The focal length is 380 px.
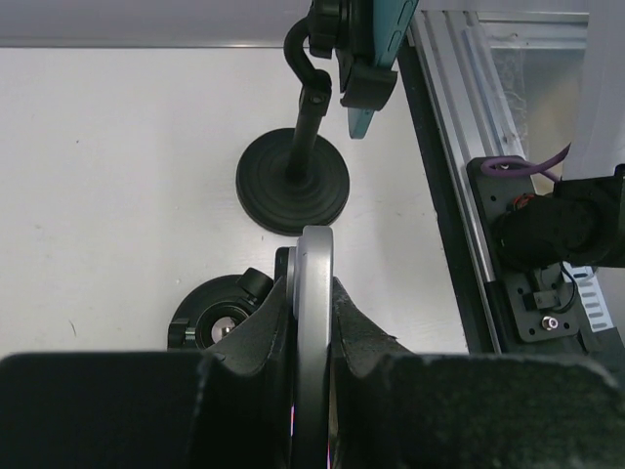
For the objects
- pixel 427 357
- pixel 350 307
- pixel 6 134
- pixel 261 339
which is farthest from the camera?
pixel 6 134

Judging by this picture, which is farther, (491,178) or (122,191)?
(491,178)

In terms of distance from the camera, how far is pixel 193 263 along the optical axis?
1.132ft

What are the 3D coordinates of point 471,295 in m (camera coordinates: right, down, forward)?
(0.158, 0.055, 0.385)

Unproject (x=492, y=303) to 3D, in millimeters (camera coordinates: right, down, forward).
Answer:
(176, 62, 378)

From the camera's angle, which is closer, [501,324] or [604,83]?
[604,83]

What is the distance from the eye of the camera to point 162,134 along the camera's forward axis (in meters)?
0.377

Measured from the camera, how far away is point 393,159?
1.359 ft

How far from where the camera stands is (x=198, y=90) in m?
0.398

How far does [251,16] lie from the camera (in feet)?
1.471

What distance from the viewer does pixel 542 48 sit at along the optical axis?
0.500 meters

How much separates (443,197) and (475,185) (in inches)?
1.43

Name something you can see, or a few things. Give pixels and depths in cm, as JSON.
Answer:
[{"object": "slab", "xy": [314, 249], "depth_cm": 9.4}, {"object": "teal phone", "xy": [380, 49], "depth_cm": 17.4}]

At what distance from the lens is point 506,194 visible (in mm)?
412

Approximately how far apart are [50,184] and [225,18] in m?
0.269

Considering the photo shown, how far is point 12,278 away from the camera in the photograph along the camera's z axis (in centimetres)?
31.6

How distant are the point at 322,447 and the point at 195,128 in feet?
1.182

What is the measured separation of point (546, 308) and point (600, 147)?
0.164 meters
